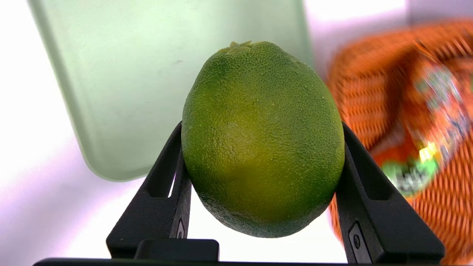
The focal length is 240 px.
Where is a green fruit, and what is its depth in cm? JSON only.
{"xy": [263, 140], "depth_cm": 8.0}
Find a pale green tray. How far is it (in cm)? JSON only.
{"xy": [130, 47], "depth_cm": 24.6}
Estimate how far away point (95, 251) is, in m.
0.266
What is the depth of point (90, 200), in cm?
25.7
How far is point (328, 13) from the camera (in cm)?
30.5
